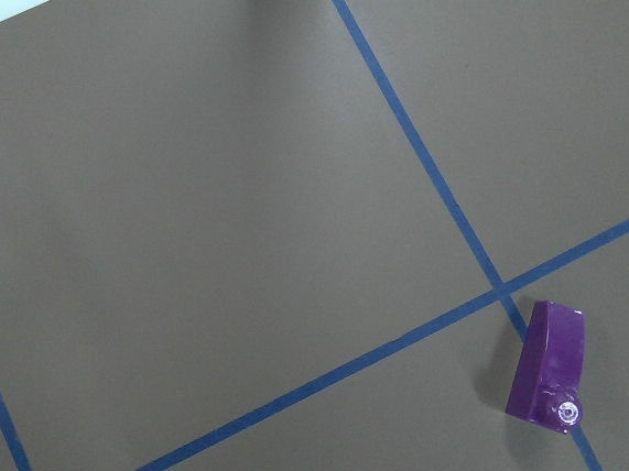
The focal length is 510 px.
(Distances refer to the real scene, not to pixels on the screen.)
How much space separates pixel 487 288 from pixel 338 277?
12.3 centimetres

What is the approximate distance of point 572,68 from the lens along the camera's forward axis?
0.465m

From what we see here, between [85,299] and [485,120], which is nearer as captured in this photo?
[85,299]

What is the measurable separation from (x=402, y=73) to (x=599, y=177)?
0.192 meters

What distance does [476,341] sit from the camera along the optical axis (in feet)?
1.372

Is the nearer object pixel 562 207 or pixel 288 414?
pixel 288 414

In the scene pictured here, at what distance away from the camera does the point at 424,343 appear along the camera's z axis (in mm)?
416

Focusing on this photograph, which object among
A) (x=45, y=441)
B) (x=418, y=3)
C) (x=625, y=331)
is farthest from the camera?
(x=418, y=3)

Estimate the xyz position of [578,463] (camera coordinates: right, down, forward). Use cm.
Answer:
(20.9, 18.1, 40.6)

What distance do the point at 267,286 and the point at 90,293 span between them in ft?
0.466

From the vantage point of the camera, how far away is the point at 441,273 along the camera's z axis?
42.7 cm

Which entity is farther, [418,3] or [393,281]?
[418,3]

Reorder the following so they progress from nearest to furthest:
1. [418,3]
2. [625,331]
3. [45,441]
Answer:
[45,441] → [625,331] → [418,3]

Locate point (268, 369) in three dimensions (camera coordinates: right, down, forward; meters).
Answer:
(-0.037, 0.107, 0.406)

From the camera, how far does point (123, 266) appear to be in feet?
1.355

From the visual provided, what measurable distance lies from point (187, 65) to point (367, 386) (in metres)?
0.311

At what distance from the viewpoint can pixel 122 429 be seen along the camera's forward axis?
0.391m

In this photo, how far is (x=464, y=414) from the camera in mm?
408

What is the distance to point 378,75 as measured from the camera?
1.491 feet

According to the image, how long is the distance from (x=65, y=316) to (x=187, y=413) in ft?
0.411

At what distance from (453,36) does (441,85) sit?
4.8 cm

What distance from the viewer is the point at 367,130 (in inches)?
17.52

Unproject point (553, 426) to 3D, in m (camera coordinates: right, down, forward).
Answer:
(0.171, 0.137, 0.368)
